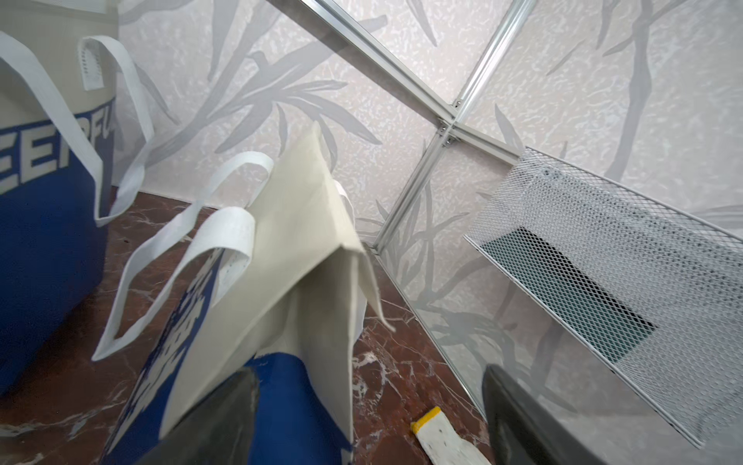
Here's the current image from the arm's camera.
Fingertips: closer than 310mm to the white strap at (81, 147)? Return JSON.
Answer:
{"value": true}
